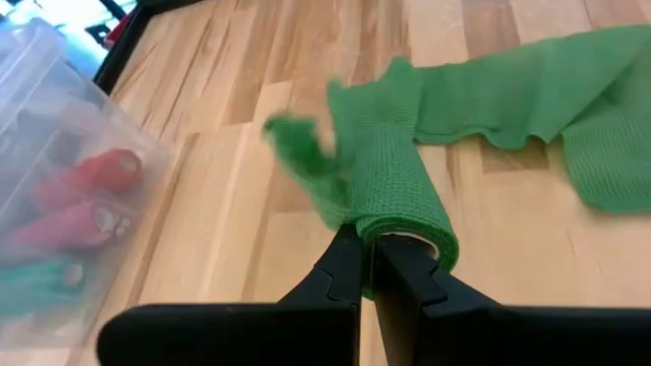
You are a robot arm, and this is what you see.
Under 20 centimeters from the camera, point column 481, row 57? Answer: nope
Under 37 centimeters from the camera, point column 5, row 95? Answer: yep
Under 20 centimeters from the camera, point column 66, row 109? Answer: nope
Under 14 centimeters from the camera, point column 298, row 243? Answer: nope
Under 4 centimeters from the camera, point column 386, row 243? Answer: nope
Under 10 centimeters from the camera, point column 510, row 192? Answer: nope
